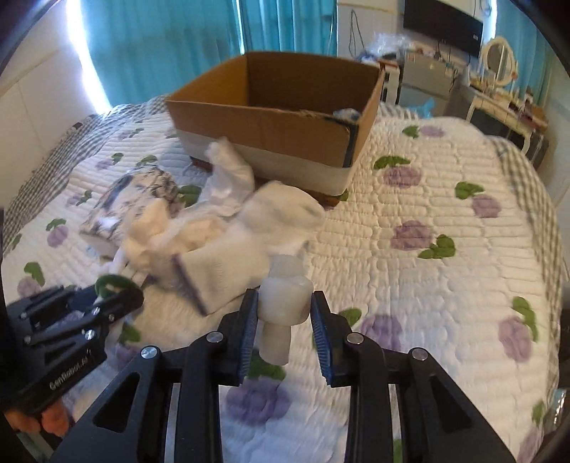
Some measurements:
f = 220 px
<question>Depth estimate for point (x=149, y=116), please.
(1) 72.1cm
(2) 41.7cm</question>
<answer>2</answer>
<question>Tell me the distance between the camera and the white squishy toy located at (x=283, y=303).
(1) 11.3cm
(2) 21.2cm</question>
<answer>1</answer>
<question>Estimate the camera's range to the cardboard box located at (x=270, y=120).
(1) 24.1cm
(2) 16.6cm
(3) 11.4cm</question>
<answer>2</answer>
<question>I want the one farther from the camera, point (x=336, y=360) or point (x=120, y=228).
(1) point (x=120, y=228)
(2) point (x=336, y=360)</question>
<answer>1</answer>
